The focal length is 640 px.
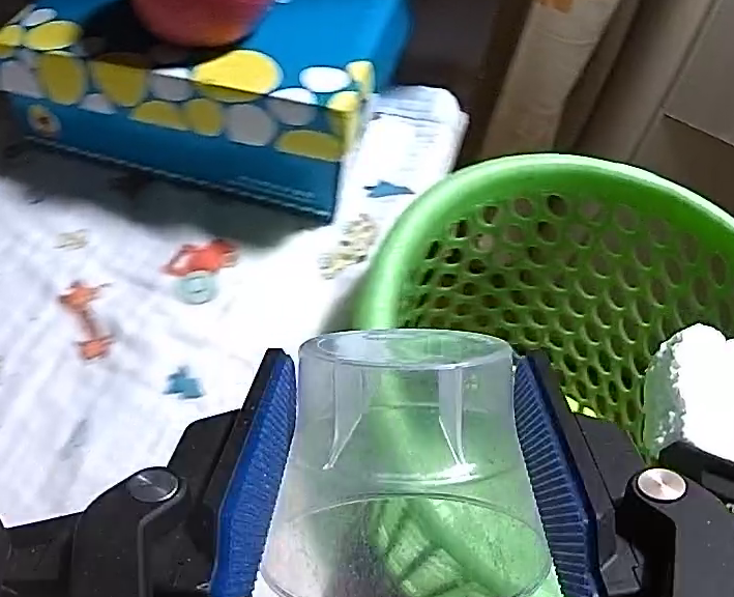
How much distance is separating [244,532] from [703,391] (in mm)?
190

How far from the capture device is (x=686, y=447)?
0.199 metres

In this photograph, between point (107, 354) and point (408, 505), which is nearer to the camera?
point (408, 505)

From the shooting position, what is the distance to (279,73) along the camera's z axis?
0.986 ft

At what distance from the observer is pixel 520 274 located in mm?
399

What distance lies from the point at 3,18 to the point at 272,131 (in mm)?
350

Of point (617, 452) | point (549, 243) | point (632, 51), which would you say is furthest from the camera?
point (632, 51)

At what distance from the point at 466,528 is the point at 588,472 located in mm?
32

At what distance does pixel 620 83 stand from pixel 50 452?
831mm

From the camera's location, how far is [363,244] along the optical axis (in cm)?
34.9

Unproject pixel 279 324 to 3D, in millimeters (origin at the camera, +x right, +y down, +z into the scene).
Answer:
(-44, 14, 315)

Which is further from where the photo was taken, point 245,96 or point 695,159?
point 695,159

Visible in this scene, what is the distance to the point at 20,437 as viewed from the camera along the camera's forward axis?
0.859 feet

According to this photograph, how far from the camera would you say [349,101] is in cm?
29.3

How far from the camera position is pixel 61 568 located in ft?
0.230

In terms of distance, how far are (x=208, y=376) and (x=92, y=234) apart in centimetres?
11.5

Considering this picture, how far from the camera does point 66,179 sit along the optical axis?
35.7cm

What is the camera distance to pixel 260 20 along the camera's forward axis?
1.078 ft

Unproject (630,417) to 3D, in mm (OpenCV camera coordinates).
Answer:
(196, 94, 448)

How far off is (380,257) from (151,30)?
0.550 feet

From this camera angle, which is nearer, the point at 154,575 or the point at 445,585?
the point at 154,575

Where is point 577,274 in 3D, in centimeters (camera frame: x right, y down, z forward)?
(13.7, -1.4, 40.1)

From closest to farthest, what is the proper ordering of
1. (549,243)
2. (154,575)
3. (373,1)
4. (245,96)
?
(154,575)
(245,96)
(373,1)
(549,243)
